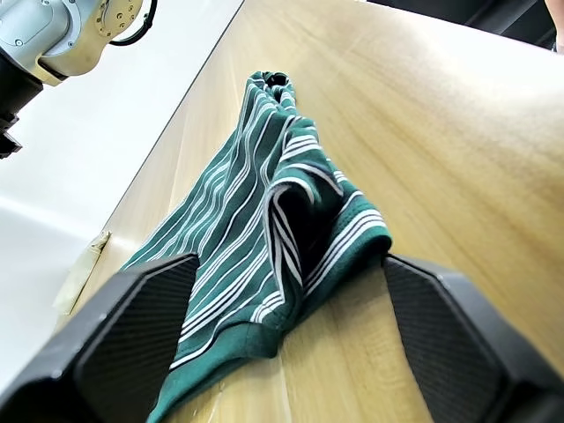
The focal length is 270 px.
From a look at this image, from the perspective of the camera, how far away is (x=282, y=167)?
0.106m

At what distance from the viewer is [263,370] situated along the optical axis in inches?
5.22

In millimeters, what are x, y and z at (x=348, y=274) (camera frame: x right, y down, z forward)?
(28, 20, 117)

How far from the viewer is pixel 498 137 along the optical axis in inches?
3.81

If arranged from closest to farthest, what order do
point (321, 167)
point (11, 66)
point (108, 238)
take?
point (321, 167) < point (11, 66) < point (108, 238)

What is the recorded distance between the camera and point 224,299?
15.9cm

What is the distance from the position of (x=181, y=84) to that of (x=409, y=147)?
795mm

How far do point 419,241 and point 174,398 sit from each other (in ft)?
0.531

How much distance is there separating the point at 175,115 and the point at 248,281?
0.738 metres

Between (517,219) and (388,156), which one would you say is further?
(388,156)

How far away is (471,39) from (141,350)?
176 millimetres

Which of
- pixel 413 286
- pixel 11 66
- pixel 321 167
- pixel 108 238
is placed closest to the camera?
pixel 413 286

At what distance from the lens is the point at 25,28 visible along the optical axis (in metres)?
0.201

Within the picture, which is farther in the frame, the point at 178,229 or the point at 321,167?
the point at 178,229

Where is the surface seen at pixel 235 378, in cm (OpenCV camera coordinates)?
(-2.7, 8.0, 14.4)

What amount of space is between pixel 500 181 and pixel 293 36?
0.944ft

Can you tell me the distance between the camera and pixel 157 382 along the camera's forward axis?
0.073m

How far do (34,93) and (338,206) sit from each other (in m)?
0.299

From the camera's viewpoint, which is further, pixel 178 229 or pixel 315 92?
pixel 178 229

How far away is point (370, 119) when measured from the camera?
0.149 m

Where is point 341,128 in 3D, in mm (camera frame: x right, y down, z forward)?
(35, -63, 166)

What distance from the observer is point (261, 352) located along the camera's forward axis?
12.9 cm

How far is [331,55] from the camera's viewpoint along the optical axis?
214 mm
